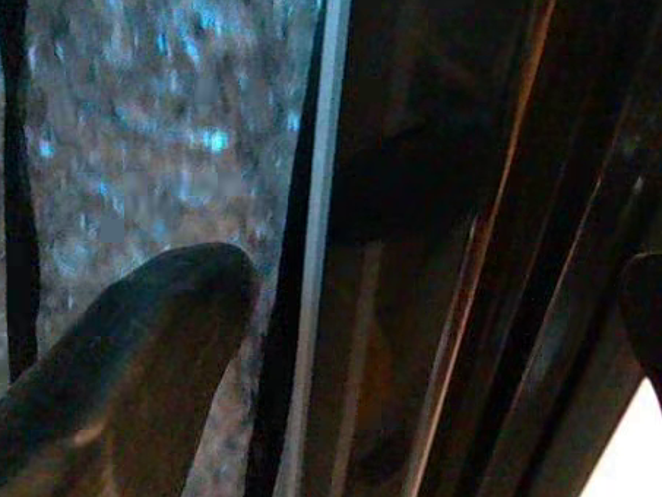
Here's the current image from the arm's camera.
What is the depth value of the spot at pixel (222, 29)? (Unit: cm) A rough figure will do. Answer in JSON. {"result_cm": 10}
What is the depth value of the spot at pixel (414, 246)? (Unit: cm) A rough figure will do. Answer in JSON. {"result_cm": 11}
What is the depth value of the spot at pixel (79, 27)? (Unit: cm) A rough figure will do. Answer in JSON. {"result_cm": 11}
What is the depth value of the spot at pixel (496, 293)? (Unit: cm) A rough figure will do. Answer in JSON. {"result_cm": 11}
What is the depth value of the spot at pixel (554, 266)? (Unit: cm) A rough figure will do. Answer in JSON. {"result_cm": 11}
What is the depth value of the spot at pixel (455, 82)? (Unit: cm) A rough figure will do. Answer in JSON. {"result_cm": 9}
